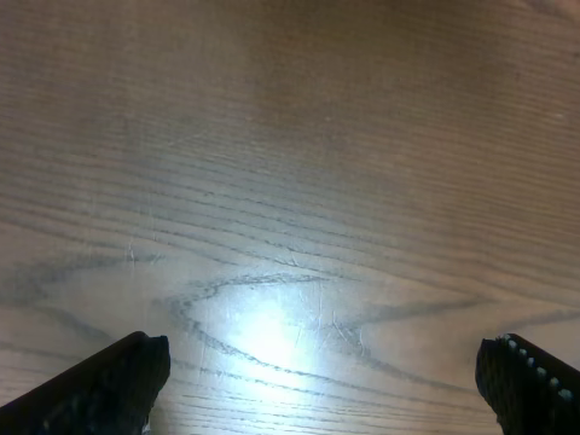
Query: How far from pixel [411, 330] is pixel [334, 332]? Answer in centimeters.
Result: roughly 5.4 cm
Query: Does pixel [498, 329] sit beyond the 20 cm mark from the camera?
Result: yes
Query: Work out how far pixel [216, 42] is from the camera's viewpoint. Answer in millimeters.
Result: Its depth is about 214 mm.
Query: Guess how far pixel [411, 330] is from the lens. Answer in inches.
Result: I'd say 10.5 in.
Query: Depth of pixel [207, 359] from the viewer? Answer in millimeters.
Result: 266 mm from the camera.
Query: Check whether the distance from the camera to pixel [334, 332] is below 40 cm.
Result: yes
